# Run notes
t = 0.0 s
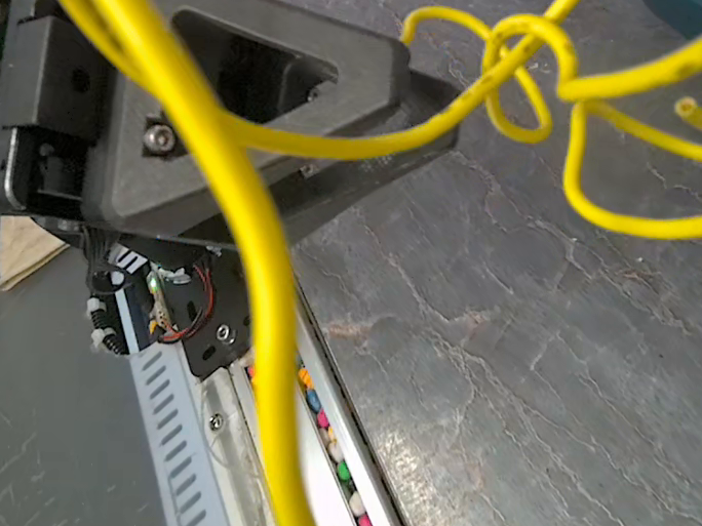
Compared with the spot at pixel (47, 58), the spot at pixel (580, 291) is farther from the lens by 7.2 inches.
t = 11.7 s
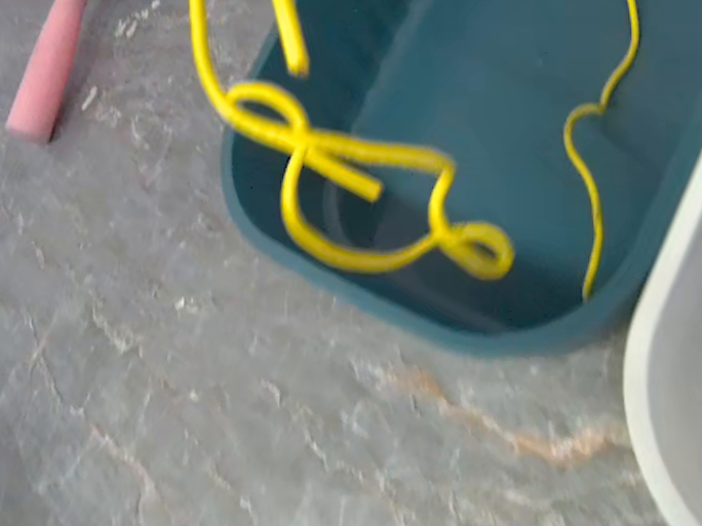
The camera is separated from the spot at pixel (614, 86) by 10.4 inches.
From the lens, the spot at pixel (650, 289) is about 7.2 inches away.
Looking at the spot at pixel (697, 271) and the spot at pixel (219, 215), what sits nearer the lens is the spot at pixel (697, 271).
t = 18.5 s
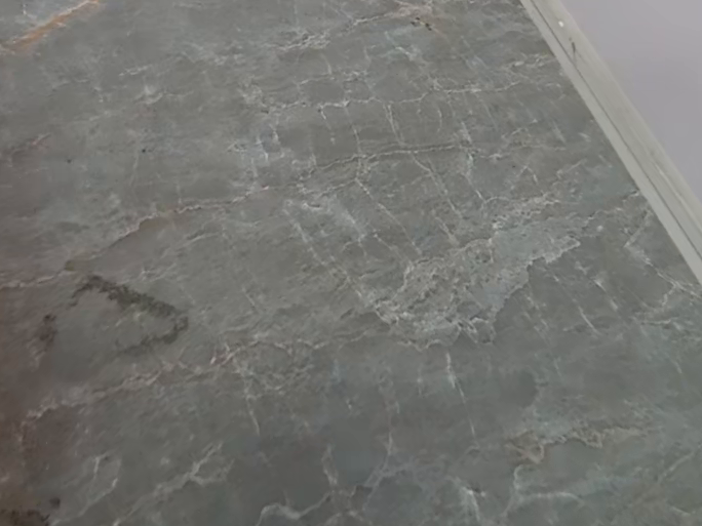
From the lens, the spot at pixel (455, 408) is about 9.7 inches away.
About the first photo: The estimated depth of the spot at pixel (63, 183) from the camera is 7.0 inches.
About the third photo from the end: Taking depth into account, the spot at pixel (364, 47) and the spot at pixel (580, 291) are 9.4 inches apart.
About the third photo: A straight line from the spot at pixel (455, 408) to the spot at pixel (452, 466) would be 0.8 inches long.
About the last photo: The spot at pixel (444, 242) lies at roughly 11.2 inches from the camera.
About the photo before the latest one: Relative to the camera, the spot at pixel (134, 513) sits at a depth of 12.5 inches.
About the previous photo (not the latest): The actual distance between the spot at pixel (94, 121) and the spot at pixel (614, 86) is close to 11.7 inches.
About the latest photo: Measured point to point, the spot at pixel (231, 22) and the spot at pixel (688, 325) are 9.6 inches apart.
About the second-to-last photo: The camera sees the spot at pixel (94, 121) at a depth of 16.2 inches.
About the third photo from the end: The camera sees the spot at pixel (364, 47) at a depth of 5.9 inches.
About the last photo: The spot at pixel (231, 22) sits 13.2 inches from the camera.
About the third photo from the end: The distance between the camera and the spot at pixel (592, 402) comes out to 13.1 inches.
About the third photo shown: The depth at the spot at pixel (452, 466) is 9.3 inches.
